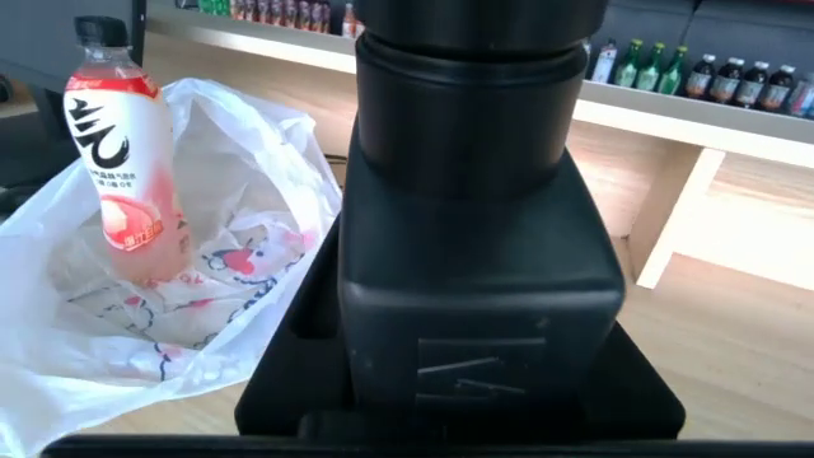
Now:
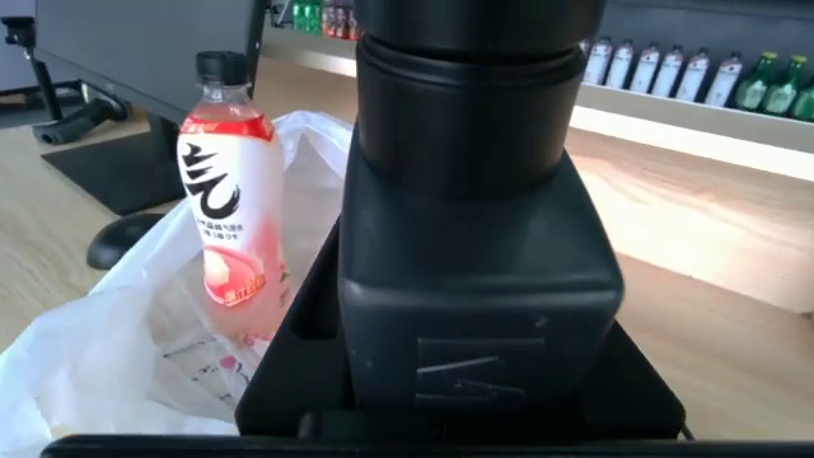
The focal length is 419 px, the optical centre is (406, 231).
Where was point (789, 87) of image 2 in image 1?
[652, 70]
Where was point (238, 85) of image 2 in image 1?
[119, 47]
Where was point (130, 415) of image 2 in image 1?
[35, 339]
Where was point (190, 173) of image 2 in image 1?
[78, 126]
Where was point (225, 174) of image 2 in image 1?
[113, 126]
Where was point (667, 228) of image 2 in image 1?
hidden
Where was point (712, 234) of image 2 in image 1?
hidden
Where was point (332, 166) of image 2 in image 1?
[225, 130]
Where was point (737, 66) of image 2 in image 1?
[612, 52]
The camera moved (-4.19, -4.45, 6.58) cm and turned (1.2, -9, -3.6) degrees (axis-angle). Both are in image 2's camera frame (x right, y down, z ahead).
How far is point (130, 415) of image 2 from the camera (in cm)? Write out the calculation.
Same point in image 1: (35, 339)
Lens distortion: small
Without the rotation = (35, 339) rotated by (-1.2, 9, 3.6) degrees = (132, 317)
Shift in y = 317 - 415 = -98 px
Pixels from centre = 317 - 231 = 86 px
Depth = (focal length · move down - pixels from centre · move ahead) / shift = (419 · (-4.45) - 86 · 6.58) / (-98) = (-1864.55 - 565.88) / (-98) = -2430.43 / (-98) = 24.8 cm
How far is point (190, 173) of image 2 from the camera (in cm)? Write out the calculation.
Same point in image 1: (78, 126)
Lens distortion: small
Without the rotation = (78, 126) rotated by (-1.2, 9, 3.6) degrees = (180, 129)
Shift in y = 129 - 173 = -44 px
Pixels from centre = 129 - 231 = -102 px
Depth = (focal length · move down - pixels from centre · move ahead) / shift = (419 · (-4.45) - (-102) · 6.58) / (-44) = (-1864.55 - (-671.16)) / (-44) = -1193.39 / (-44) = 27.1 cm
